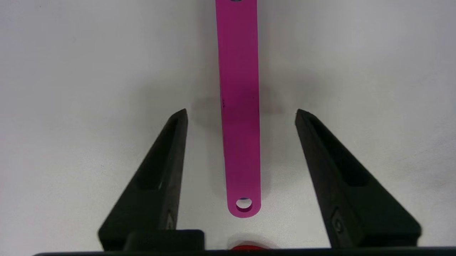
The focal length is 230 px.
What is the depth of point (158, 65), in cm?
12.9
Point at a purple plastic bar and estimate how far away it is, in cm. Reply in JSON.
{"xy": [236, 11], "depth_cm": 10.5}
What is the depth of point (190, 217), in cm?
15.0
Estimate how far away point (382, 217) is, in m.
0.068
